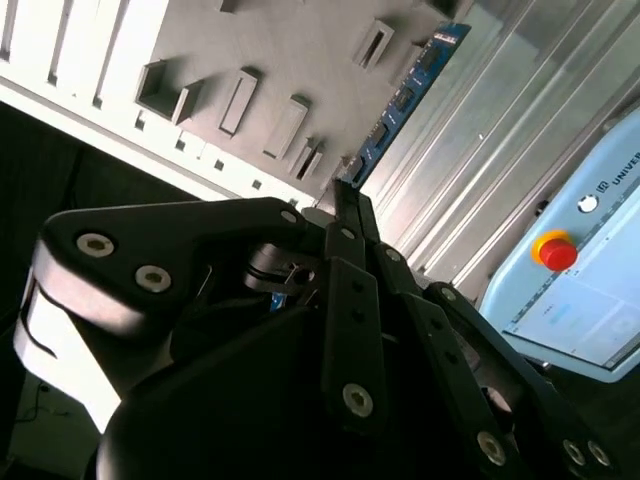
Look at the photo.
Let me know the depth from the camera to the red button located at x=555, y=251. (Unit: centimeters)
34.7 centimeters
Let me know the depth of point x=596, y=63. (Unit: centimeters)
33.0 centimeters
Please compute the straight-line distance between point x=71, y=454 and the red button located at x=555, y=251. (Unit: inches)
83.6 inches
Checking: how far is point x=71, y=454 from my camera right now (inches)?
68.1 inches
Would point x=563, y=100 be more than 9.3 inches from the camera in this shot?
yes
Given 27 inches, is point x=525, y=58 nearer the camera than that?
yes
